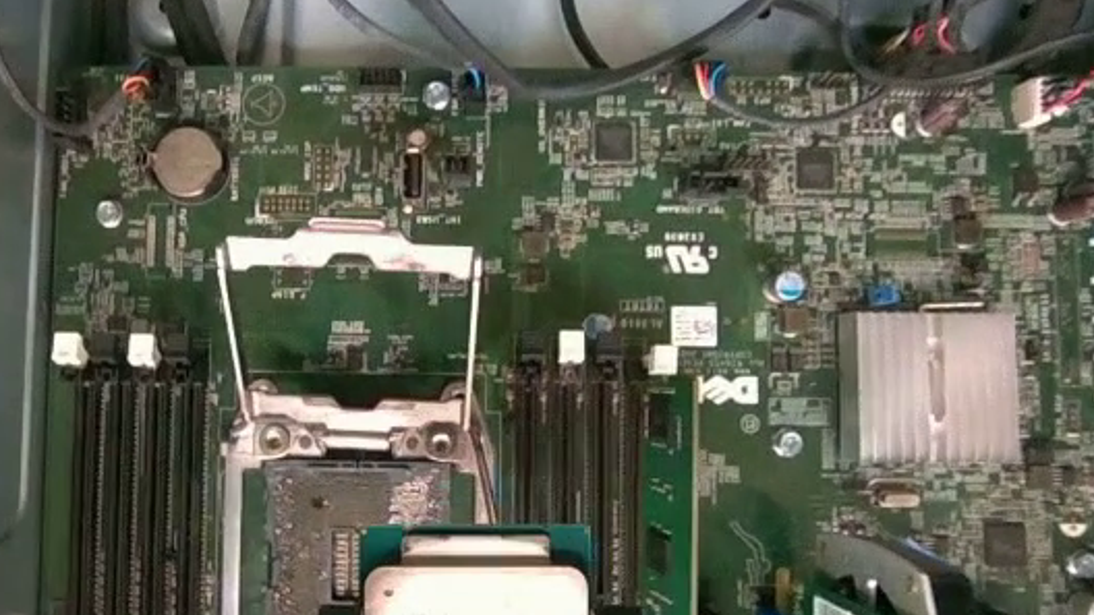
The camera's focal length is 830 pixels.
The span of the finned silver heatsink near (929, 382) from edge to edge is 4.6 cm.
